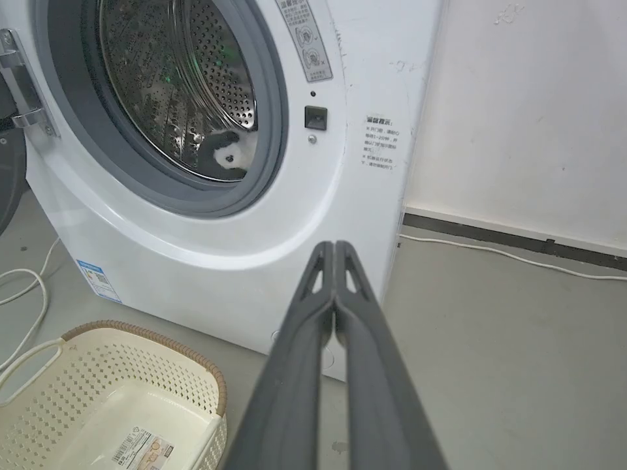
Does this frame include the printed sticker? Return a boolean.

True

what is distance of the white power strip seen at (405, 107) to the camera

This photo doesn't show any white power strip.

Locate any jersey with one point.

I don't see the jersey anywhere in the frame.

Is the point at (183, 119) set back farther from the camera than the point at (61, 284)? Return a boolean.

False

